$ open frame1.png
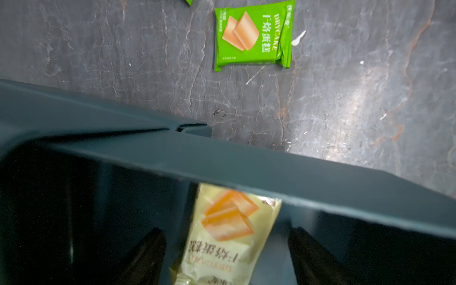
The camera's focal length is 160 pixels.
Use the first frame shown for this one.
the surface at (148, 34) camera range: 175 millimeters
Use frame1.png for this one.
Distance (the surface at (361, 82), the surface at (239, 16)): 123 millimeters
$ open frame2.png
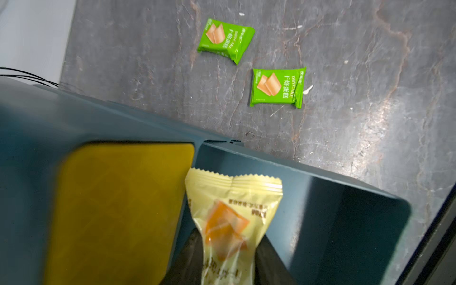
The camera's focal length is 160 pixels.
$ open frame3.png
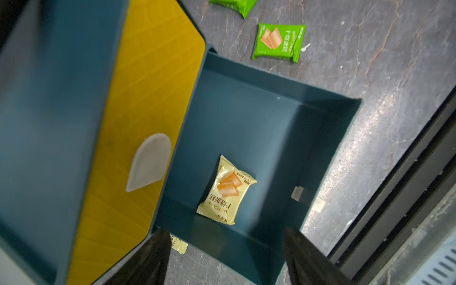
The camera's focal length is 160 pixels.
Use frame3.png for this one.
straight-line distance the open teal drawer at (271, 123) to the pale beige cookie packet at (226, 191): 100 millimeters
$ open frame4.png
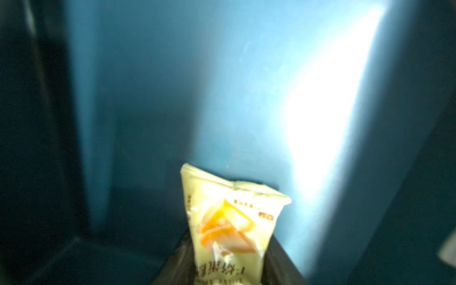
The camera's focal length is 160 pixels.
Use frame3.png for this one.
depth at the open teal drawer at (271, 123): 206 millimeters
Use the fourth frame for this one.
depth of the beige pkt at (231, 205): 74 millimeters
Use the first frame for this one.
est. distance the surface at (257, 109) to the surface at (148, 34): 142 millimeters
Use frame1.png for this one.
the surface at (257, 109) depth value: 164 millimeters
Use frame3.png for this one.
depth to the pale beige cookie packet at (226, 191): 200 millimeters
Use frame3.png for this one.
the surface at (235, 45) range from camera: 278 millimeters
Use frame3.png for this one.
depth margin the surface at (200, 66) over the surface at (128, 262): 69 millimeters
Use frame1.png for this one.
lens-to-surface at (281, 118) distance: 161 millimeters
